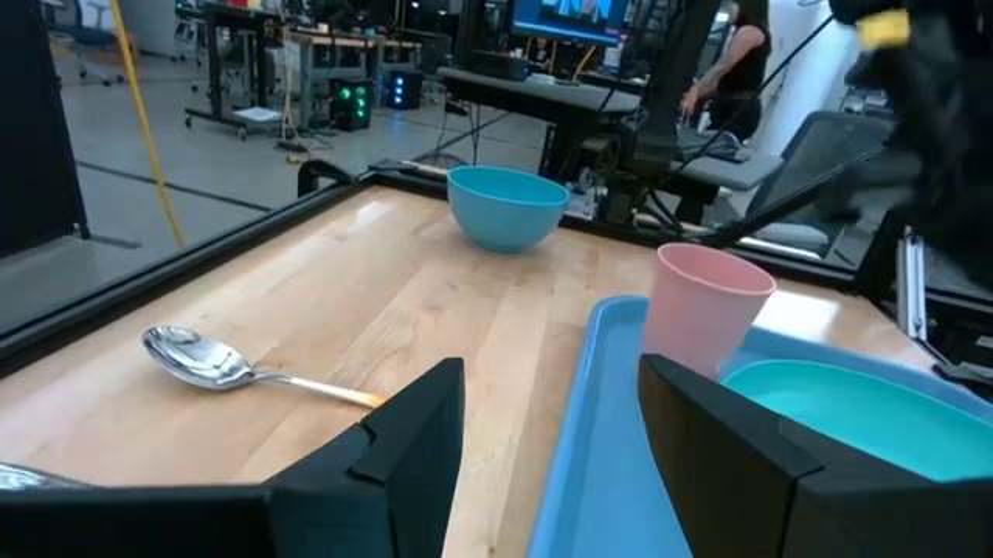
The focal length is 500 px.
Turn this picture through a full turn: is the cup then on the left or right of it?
right
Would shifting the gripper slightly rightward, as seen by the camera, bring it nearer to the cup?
yes
